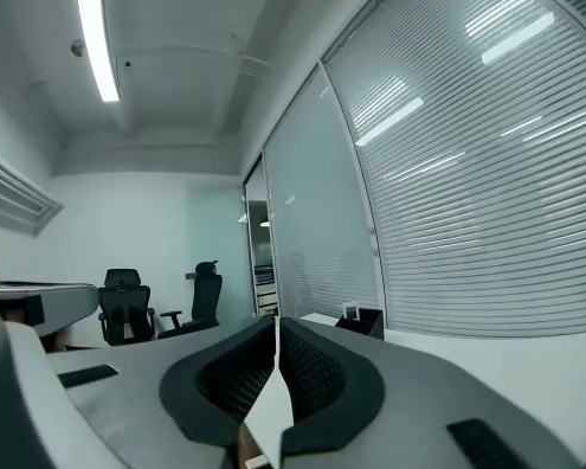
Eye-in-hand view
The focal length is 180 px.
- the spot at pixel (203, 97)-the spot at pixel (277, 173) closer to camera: The spot at pixel (277, 173)
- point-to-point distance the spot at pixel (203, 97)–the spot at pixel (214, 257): 232 cm
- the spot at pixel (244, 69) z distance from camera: 155 cm
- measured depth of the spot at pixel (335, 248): 101 cm
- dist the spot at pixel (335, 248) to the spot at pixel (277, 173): 94 cm
